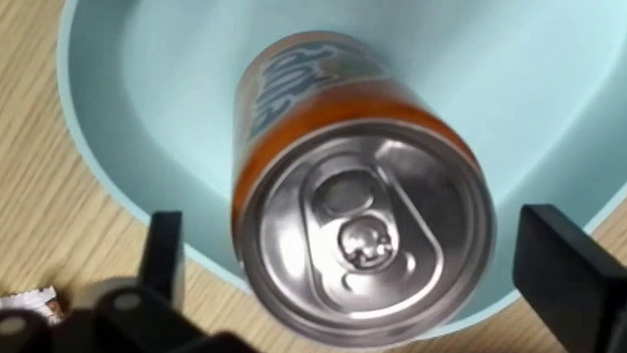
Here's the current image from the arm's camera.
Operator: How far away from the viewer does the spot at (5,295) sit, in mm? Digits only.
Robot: 264
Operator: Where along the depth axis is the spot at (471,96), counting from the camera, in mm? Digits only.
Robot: 259
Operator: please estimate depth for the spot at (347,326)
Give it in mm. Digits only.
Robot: 149
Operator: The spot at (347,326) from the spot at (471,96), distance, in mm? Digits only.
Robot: 136
